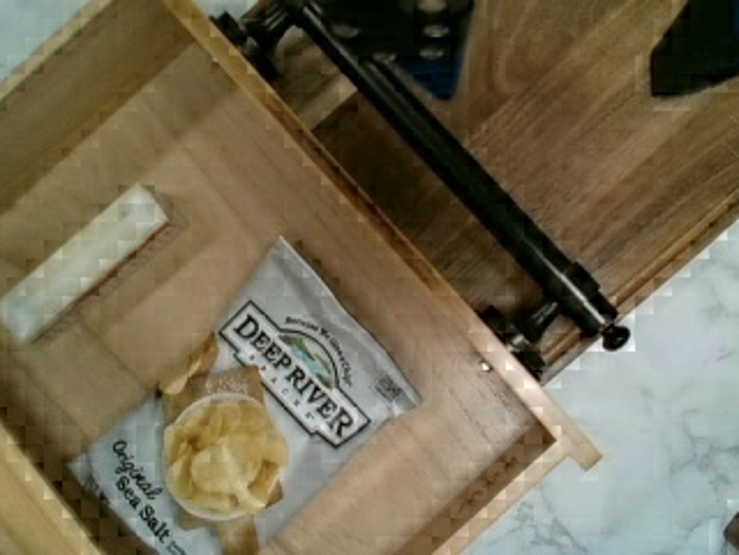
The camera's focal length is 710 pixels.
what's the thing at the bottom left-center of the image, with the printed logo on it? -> a bag of potato chips
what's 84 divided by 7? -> 12
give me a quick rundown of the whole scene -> A light wooden drawer is pulled open, with a dark bar handle on its front. Inside are a Deep River chip bag and a white, bar-shaped item. The surface around it looks like white marble, and parts of the gripper show at the top edge.
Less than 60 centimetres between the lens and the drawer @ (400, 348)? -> Yep.
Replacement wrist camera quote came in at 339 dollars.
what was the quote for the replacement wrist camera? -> 339 dollars
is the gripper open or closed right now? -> open
